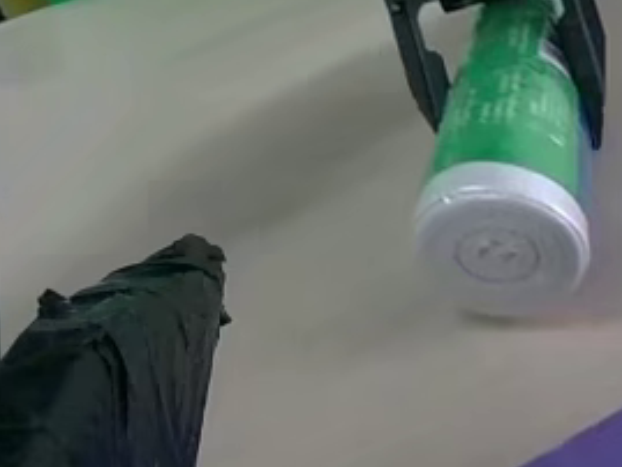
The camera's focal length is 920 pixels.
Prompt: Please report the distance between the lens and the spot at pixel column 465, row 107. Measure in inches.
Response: roughly 12.0 inches

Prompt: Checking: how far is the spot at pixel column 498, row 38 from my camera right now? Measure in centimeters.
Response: roughly 33.3 centimeters

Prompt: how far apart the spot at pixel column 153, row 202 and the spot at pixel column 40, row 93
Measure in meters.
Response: roughly 0.155 meters

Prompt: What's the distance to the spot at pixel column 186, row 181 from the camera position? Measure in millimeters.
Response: roughly 406 millimeters

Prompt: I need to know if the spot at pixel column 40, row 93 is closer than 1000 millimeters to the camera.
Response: yes

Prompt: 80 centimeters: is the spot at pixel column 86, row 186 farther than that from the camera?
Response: no

